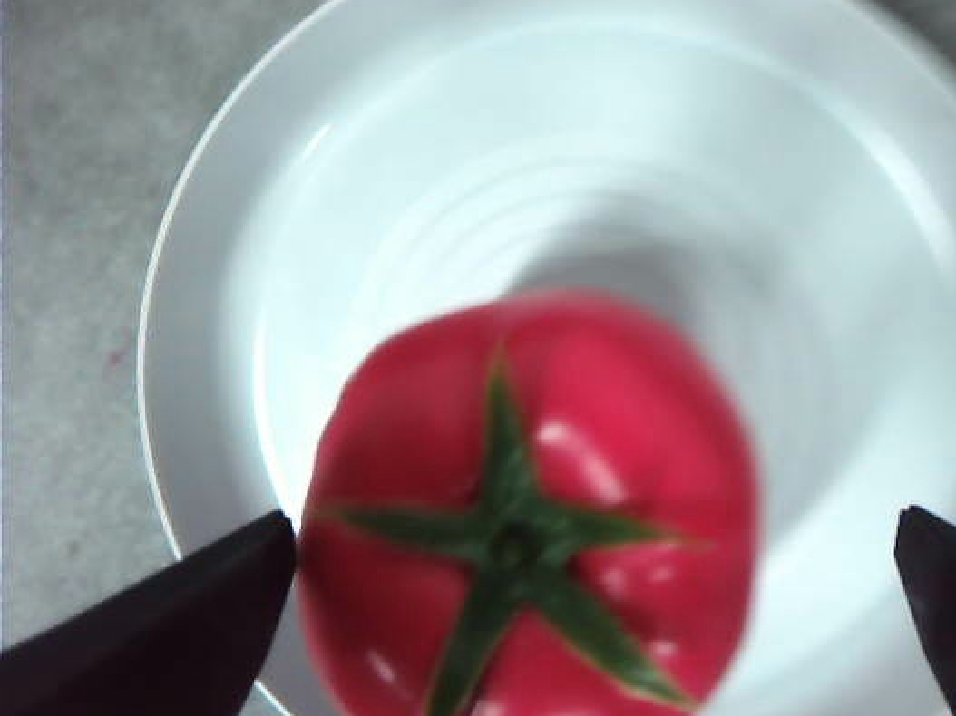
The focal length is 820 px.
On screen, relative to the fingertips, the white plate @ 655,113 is higher.
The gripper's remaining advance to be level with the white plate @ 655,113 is 7.0 centimeters.
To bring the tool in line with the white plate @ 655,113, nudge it right.
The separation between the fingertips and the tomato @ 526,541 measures 2.7 centimeters.
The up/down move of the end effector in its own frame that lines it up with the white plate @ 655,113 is 5.4 centimeters up.
